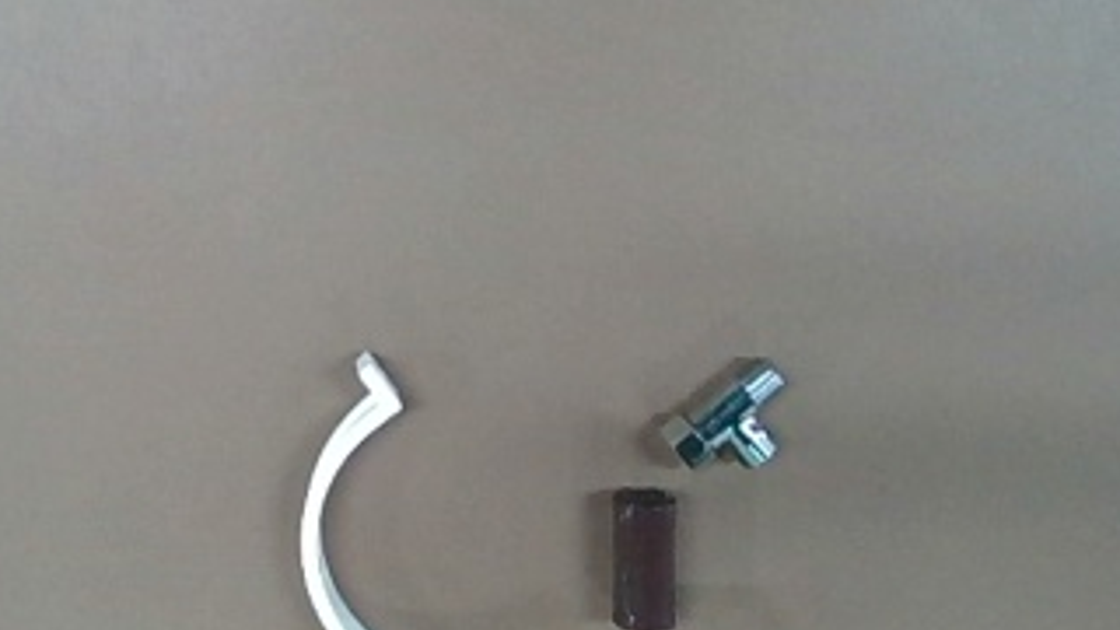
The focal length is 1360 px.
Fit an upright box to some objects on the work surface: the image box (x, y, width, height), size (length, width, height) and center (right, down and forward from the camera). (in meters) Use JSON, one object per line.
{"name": "shiny metal connector", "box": [658, 360, 130, 109], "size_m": [0.060, 0.040, 0.015], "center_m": [0.080, 0.050, 0.650]}

